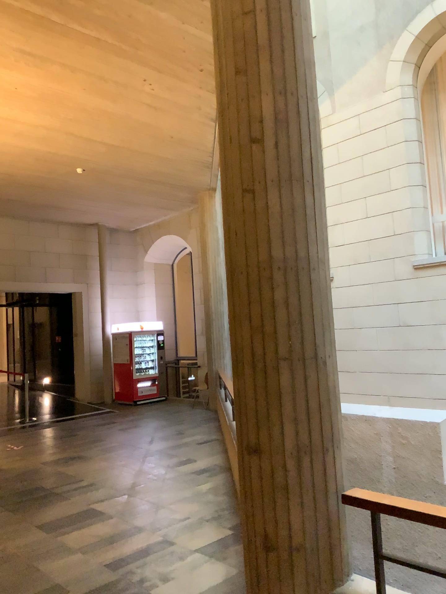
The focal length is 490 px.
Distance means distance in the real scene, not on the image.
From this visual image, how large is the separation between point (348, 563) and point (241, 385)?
100 centimetres

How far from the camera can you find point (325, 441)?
233 cm

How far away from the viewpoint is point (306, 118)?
8.12ft

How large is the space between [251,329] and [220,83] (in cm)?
126

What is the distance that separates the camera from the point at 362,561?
2359mm

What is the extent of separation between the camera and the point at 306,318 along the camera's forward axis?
92.7 inches

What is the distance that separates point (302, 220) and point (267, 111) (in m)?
0.56

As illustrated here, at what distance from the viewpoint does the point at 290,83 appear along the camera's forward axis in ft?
8.05

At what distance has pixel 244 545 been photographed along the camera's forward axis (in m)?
2.38

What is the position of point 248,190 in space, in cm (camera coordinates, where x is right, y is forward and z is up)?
(13, 244, 50)

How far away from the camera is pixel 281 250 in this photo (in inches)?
92.4

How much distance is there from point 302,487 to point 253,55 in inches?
82.4

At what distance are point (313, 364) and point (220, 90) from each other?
145 centimetres

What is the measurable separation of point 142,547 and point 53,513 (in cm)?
125

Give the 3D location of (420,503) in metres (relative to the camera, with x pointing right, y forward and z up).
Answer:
(0.82, 2.04, -0.88)

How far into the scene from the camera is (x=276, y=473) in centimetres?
230

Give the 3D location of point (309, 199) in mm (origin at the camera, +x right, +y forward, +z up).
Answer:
(425, 2420, 446)

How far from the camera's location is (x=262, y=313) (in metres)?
2.36
